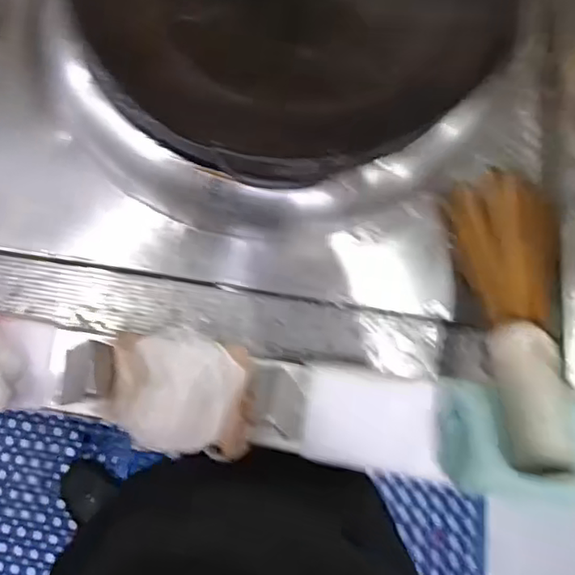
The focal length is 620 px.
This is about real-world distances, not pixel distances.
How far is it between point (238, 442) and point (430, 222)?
32.9 centimetres

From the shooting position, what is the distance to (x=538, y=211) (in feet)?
2.39

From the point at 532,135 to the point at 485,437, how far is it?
1.176 ft

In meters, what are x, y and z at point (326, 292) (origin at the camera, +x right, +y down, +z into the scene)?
(0.036, -0.003, 0.782)

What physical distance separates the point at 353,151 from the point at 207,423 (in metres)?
0.31

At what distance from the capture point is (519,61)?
808 mm

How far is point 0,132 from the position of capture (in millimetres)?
848

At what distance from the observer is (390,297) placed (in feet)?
2.54

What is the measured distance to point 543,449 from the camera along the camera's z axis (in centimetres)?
64.4

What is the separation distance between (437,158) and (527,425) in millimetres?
268

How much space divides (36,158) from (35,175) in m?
0.06

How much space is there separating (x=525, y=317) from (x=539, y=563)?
2.296 ft

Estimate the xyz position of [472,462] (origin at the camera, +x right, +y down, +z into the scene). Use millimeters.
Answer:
(156, 150, 666)

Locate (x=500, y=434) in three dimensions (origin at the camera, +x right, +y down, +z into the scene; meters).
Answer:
(0.180, 0.124, 0.665)

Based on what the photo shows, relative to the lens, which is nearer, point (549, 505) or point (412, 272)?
point (412, 272)

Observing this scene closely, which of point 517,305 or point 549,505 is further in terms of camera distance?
point 549,505

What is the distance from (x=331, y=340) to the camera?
73.2 centimetres

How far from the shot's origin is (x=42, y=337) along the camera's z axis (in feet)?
2.01

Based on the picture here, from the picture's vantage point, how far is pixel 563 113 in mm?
769

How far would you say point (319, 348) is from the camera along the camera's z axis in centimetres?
72.2
